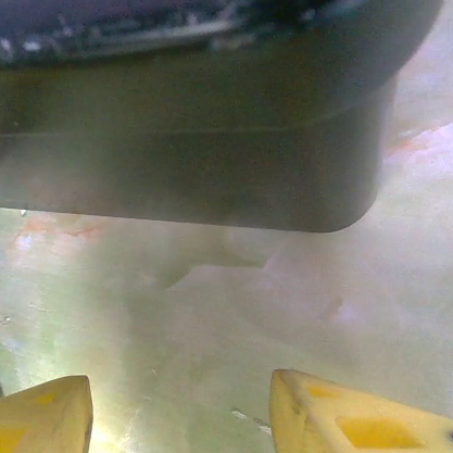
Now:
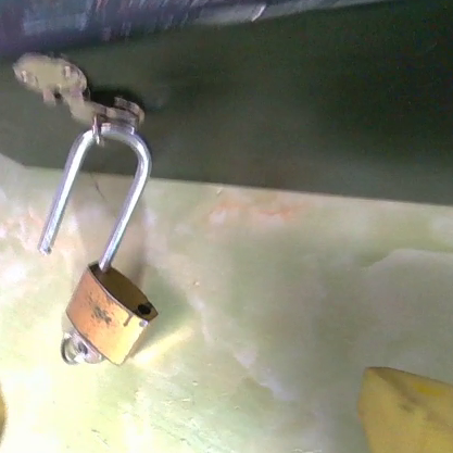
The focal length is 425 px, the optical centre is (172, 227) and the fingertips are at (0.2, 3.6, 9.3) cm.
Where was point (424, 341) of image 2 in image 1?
[224, 364]
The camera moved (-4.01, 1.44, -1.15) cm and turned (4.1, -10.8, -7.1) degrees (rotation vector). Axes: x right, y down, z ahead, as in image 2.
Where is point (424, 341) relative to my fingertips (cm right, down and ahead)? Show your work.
Match in image 1: (224, 364)
Lens distortion: small
Without the rotation = (224, 364) rotated by (-4.1, 10.8, 7.1) degrees = (290, 416)
Disparity in x = 290 − 424 = -134 px
Pixels from centre = 290 − 172 = 118 px
Depth = (focal length × move right − pixels from centre × move ahead) ÷ disparity = (425 × (-4.01) − 118 × (-1.15)) ÷ (-134) = (-1704.25 − (-135.7)) ÷ (-134) = -1568.55 ÷ (-134) = 11.7 cm
Right of the camera ≈ 7.1 cm
Down from the camera ≈ 3.2 cm
From the fingertips = (right, down, depth) − fingertips = (7.1, 3.2, 11.7) − (0.2, 3.6, 9.3) = (6.9, -0.4, 2.4) cm
Is that point where the fingertips would close? no
